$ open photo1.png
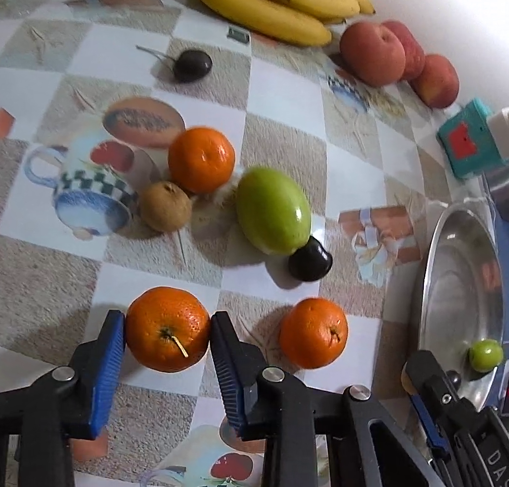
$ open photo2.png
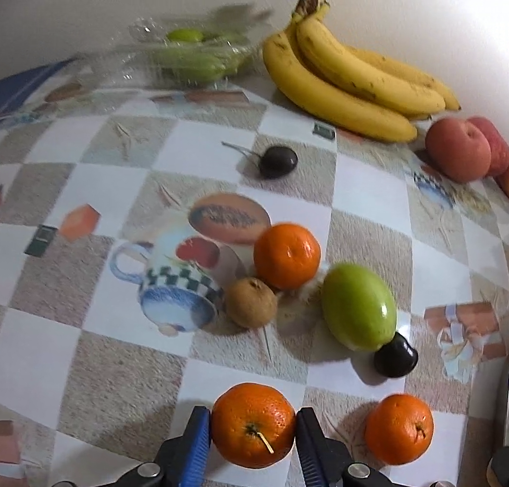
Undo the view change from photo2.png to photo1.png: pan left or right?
left

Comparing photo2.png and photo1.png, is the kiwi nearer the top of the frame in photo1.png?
yes

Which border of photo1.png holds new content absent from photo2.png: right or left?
right

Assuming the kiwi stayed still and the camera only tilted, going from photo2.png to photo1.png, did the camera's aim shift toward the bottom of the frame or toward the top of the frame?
toward the bottom of the frame

